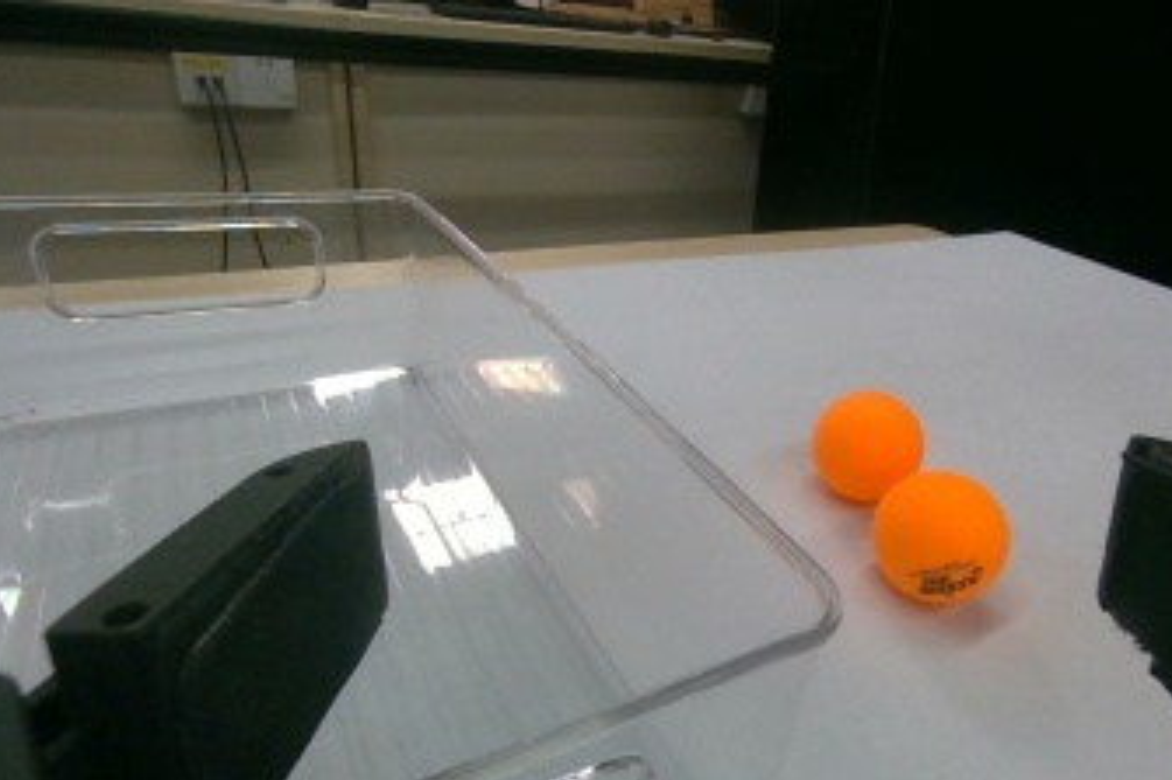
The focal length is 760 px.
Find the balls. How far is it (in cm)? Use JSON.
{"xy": [869, 442], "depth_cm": 26.3}
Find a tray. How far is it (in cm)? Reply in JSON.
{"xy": [746, 540], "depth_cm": 13.3}
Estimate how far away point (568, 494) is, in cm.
20.6
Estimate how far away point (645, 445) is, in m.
0.159
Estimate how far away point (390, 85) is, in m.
1.376
